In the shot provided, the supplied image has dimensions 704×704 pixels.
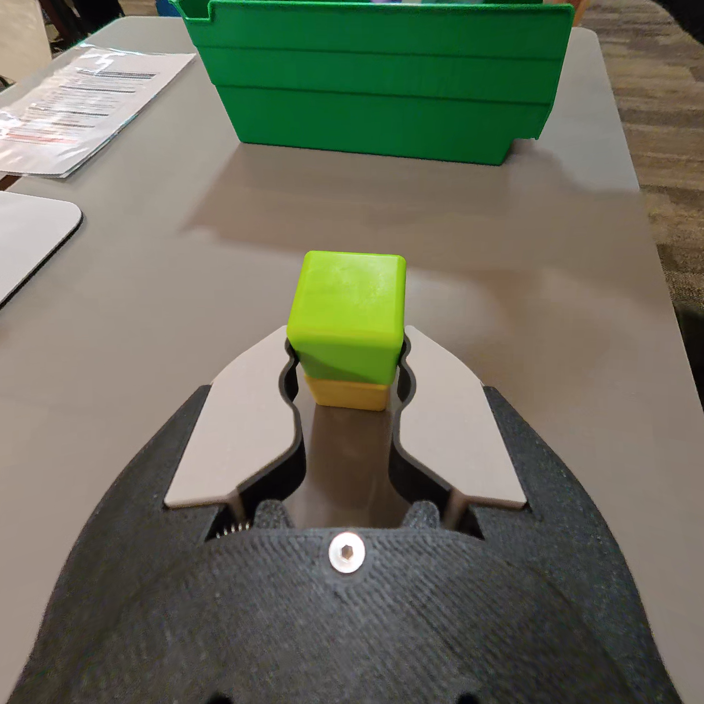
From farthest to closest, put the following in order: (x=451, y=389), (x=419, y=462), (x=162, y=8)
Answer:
(x=162, y=8) > (x=451, y=389) > (x=419, y=462)

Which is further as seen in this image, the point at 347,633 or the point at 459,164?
the point at 459,164

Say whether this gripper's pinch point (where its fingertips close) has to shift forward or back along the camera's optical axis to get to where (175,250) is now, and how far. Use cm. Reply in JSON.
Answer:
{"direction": "forward", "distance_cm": 9.9}

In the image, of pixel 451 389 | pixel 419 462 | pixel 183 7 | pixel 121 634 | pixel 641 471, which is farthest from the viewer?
pixel 183 7

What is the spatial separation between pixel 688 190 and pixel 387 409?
6.387ft

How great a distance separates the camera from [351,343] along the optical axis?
10.4 cm

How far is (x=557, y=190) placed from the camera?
25.5 centimetres

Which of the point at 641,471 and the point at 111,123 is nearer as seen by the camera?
the point at 641,471

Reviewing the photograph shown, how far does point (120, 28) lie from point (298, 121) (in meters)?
0.506

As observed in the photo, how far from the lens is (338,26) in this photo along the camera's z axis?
20.8 centimetres

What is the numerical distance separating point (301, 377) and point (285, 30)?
25.5cm

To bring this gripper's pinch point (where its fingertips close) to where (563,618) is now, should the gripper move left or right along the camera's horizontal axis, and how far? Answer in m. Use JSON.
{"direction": "right", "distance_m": 0.032}

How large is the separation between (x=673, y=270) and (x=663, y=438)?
1.416 metres

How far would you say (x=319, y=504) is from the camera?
0.152 meters

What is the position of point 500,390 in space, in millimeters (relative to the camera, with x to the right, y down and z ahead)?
(88, 23, 176)

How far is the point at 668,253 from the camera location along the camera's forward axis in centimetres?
112.2

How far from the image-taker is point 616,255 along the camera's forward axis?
0.219m

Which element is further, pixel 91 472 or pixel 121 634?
pixel 91 472

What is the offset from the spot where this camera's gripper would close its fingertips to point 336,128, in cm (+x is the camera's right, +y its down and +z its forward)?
(-1.3, -19.9, 13.1)

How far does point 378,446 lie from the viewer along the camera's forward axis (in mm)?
164

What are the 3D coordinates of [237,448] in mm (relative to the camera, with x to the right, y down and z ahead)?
(-28, 24, 72)

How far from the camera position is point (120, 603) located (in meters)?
0.047

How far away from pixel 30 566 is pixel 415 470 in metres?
0.205

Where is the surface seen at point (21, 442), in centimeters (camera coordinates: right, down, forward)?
(-19.5, 5.4, 17.4)

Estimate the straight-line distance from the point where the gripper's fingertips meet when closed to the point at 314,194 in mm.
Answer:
186

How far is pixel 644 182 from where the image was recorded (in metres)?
1.311

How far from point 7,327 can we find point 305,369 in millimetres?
248
